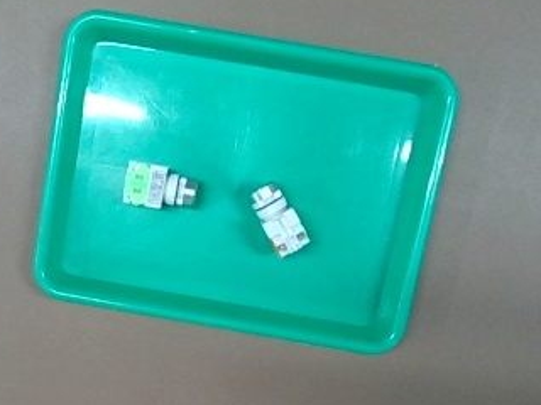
Can you measure the surface at (491, 257) to the surface at (511, 395)?
Straight line: 135 mm.

Estimate the distance from the camera to the surface at (333, 279).
I'd say 614 mm.

The surface at (491, 257) — depth?
630 mm.

Checking: how far is the surface at (125, 36) from my camera right now?
The surface at (125, 36) sits about 577 mm away.

Guess how far the surface at (310, 17) is from the lens.
I'd say 604 mm.

